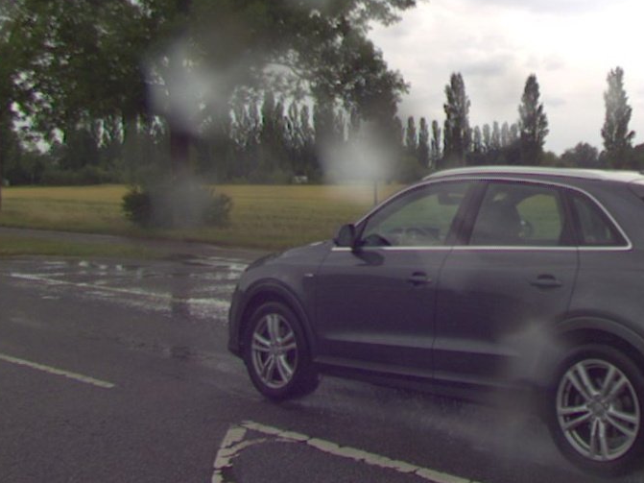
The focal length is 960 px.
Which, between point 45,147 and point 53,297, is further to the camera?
point 45,147

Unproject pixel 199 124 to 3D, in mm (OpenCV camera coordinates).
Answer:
(-3658, -3508, 29754)

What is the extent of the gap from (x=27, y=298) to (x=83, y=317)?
239 cm

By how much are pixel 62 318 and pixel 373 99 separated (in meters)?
15.6

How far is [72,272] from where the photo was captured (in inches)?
713

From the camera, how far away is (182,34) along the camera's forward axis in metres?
24.5

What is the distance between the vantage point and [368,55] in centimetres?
2545

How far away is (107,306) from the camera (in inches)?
493

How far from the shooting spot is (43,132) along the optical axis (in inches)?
1362

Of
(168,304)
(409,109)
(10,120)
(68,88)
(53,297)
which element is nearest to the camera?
(168,304)

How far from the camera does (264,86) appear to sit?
35.5 m

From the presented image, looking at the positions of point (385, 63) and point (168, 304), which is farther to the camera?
point (385, 63)

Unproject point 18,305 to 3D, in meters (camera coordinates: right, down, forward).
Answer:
(-3.71, 0.75, 12.62)

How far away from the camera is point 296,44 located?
78.0 ft

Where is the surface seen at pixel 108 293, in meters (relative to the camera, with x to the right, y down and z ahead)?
(-3.01, 0.70, 14.43)

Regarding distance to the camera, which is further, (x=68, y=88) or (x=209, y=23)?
(x=68, y=88)

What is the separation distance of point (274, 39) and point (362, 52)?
8.77ft

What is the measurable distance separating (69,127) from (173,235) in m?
10.0

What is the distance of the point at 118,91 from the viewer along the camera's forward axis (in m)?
29.2

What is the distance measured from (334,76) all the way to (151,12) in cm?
532

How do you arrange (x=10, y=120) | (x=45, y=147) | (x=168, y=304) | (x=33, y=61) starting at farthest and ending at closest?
(x=45, y=147)
(x=10, y=120)
(x=33, y=61)
(x=168, y=304)

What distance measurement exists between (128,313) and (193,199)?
17.4 metres

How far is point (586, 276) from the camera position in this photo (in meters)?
4.78
